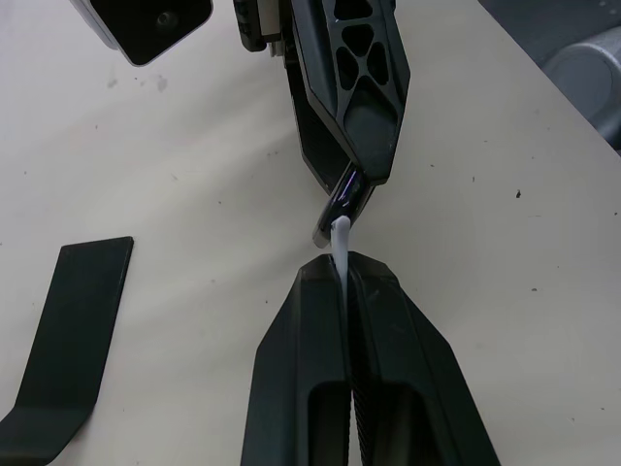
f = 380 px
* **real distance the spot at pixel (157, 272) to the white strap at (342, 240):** 16.2 cm
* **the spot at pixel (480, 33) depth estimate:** 22.0 cm
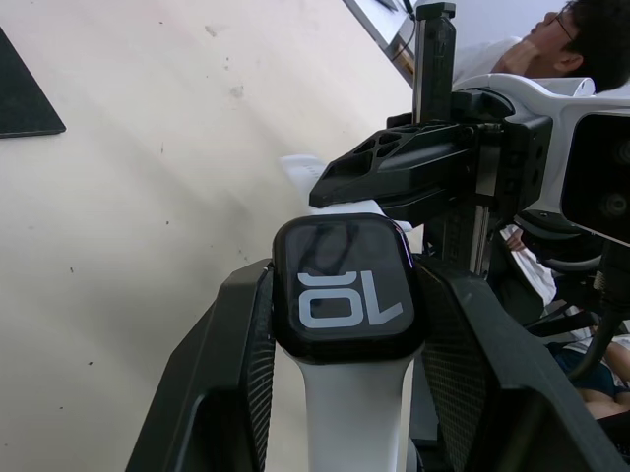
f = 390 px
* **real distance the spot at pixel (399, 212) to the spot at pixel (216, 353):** 8.2 cm
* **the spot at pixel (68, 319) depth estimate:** 13.9 cm
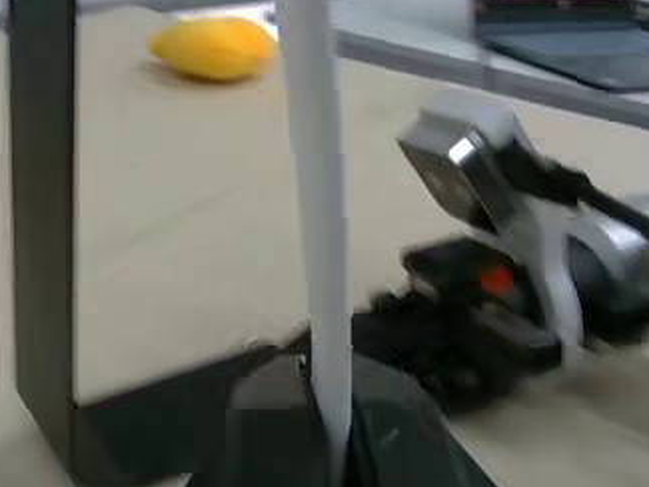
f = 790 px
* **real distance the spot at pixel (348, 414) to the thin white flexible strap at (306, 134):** 2.7 cm
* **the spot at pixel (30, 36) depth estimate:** 20.3 cm
